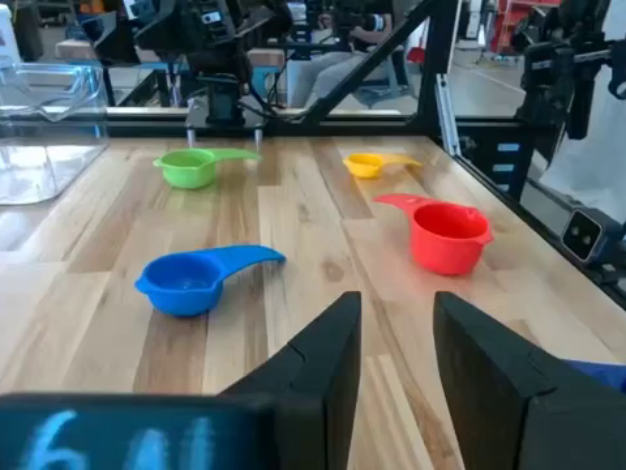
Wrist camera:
(1) In this image, is the red cup near column 437, row 252 less than 8 inches from the tips of the fingers? Write 1 for yes and 0 for no.
Solution: 0
